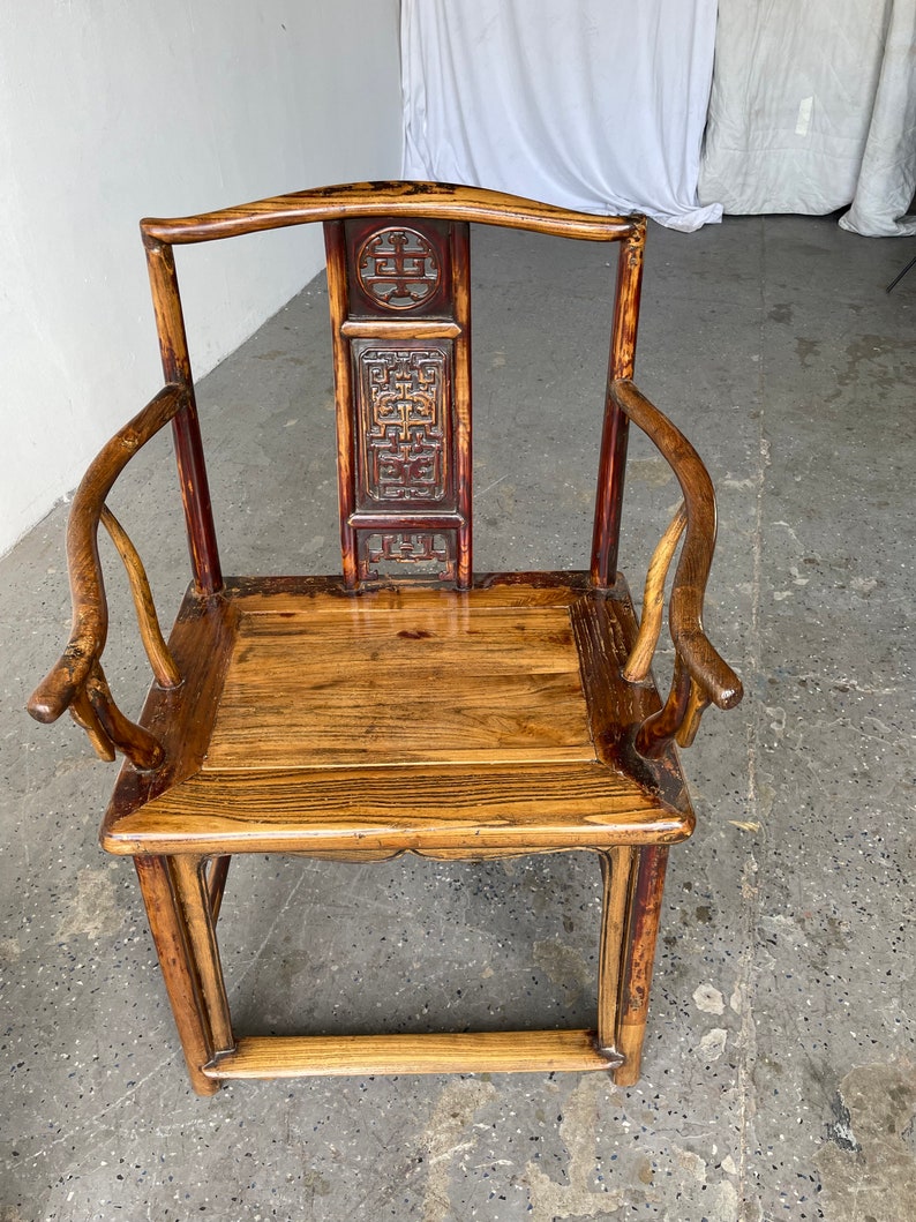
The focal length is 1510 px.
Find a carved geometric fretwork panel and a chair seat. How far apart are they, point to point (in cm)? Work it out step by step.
Carved geometric fretwork panel: pixel (403, 425), depth ≈ 183.6 cm
Chair seat: pixel (399, 724), depth ≈ 169.1 cm
Offset in the image plane ≈ 35.3 cm
Depth offset = 183.6 - 169.1 = 14.5 cm
Total distance = √(offset in the image plane² + depth offset²) = √(35.3² + 14.5²) = 38.2 cm
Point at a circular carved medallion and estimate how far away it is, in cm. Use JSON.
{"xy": [398, 268], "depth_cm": 175.3}
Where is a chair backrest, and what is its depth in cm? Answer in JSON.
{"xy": [397, 366], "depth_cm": 180.8}
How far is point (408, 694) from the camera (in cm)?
173.5
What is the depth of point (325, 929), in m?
2.060
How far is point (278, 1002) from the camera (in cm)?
195.8
